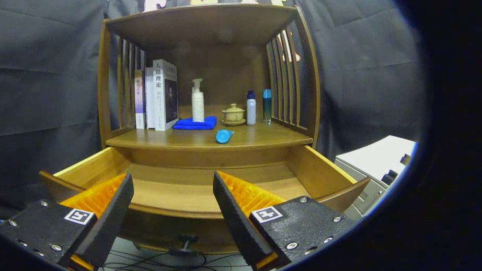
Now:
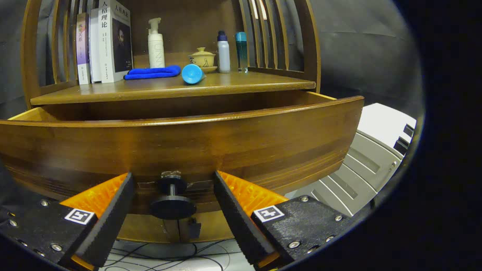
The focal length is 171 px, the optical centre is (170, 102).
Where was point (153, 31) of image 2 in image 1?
[196, 89]
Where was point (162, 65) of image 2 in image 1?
[202, 118]
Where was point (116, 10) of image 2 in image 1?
[166, 70]
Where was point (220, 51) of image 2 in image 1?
[249, 108]
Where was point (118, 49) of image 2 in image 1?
[168, 104]
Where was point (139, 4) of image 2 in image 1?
[183, 58]
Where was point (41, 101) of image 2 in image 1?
[112, 143]
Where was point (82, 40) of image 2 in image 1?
[140, 94]
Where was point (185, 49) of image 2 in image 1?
[221, 102]
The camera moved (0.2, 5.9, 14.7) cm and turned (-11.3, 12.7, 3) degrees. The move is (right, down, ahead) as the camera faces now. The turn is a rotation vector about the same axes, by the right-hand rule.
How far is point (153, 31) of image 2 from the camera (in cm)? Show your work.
In image 1: (196, 89)
Lens distortion: too large to triangulate
Estimated depth ≈ 46.9 cm
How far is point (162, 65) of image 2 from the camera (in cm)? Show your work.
In image 1: (202, 118)
Lens distortion: too large to triangulate
Estimated depth ≈ 48.9 cm
